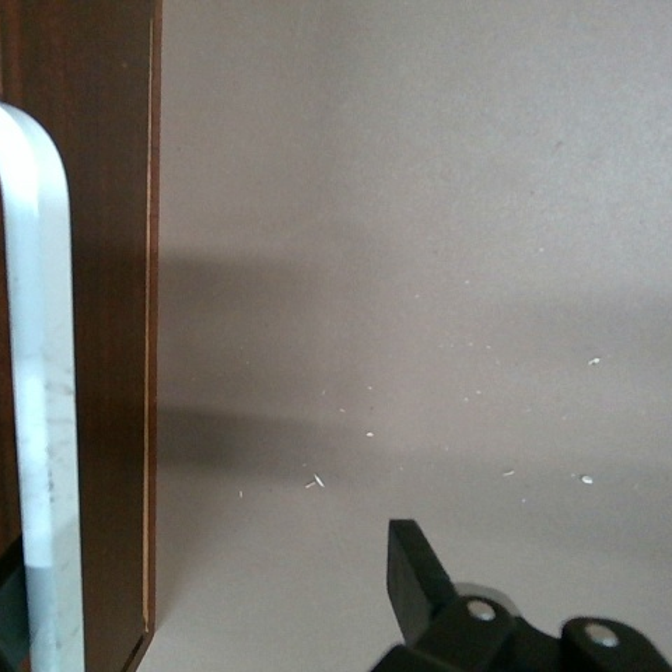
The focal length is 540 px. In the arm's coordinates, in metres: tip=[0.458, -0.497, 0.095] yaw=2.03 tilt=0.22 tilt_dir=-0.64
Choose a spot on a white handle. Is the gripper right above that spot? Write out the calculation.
White handle: pixel (25, 154)
Spot straight below the gripper: (283, 429)
Offset right in the picture ≈ -0.021 m
Offset up in the picture ≈ 0.107 m
Picture right, in the arm's axes = (cos(yaw), sin(yaw)) = (cos(2.03), sin(2.03)) = (-0.443, 0.896)
Picture up, in the arm's axes = (-sin(yaw), cos(yaw)) = (-0.896, -0.443)
Move = offset right × picture right + offset up × picture up = -0.021 × (-0.443, 0.896) + 0.107 × (-0.896, -0.443) = (-0.087, -0.066) m
Goal = tip + move = (0.458, -0.497) + (-0.087, -0.066) = (0.371, -0.563) m
Length of the move = √((-0.087)² + (-0.066)²) = 0.109 m
Lined up (within 0.02 m)? 0.109 ≥ 0.02, so no
